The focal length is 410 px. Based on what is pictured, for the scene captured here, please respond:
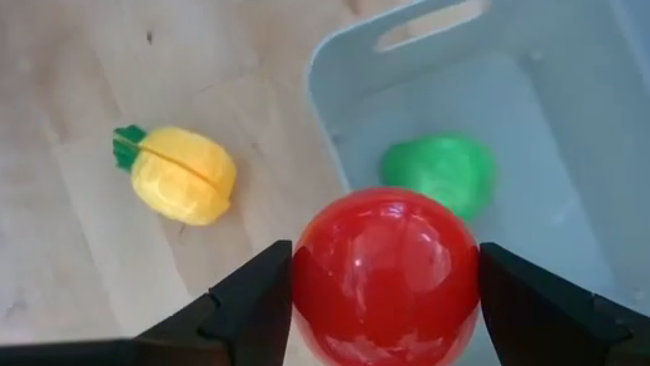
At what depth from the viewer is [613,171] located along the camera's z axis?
0.198m

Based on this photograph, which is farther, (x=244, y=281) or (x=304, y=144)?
(x=304, y=144)

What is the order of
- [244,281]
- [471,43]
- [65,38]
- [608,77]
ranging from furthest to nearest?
1. [65,38]
2. [471,43]
3. [608,77]
4. [244,281]

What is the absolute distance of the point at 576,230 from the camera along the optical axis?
230mm

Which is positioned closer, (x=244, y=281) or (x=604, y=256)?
(x=244, y=281)

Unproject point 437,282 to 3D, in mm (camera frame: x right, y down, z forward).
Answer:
(27, 23, 93)

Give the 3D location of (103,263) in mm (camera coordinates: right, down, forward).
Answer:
(-133, 49, 253)

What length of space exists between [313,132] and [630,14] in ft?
0.669

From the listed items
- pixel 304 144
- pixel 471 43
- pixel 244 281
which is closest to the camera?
pixel 244 281

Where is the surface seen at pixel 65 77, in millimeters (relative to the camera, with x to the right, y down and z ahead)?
(-161, -66, 267)

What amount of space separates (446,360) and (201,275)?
0.183 m

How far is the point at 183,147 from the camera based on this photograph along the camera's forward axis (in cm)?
21.3

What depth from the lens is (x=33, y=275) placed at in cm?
25.6

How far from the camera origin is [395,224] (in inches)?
3.81

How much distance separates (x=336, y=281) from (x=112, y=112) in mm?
224

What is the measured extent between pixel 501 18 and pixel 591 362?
187mm

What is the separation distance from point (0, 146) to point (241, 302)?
10.70 inches

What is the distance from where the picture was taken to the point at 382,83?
23.0cm

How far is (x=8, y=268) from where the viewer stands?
0.847 ft

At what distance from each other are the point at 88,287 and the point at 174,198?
0.315ft

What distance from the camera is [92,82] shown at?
0.265 metres

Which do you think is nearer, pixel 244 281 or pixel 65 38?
pixel 244 281

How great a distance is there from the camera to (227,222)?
0.816 ft
